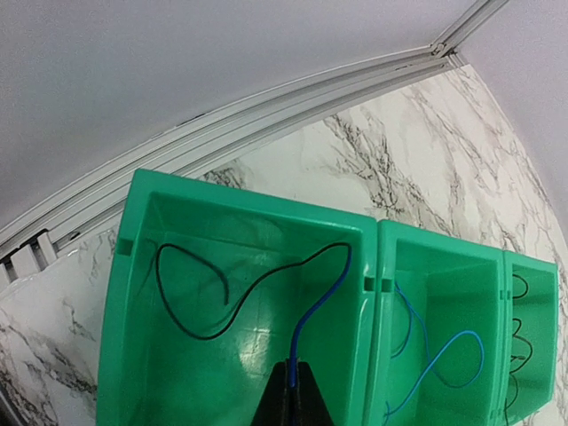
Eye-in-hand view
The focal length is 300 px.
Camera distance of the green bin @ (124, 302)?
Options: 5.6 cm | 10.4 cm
10.4 cm
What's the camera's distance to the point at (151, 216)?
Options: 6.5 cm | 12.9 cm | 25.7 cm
12.9 cm
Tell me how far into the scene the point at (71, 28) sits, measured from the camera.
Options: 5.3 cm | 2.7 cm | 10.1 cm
10.1 cm
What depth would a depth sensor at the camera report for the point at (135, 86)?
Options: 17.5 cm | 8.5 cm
17.5 cm
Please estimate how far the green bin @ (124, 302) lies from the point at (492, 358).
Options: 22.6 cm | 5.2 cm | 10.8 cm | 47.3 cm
22.6 cm
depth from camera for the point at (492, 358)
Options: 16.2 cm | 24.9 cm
16.2 cm
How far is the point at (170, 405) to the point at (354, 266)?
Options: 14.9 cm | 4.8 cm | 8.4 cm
14.9 cm
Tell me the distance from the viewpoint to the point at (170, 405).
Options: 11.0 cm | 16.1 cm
16.1 cm
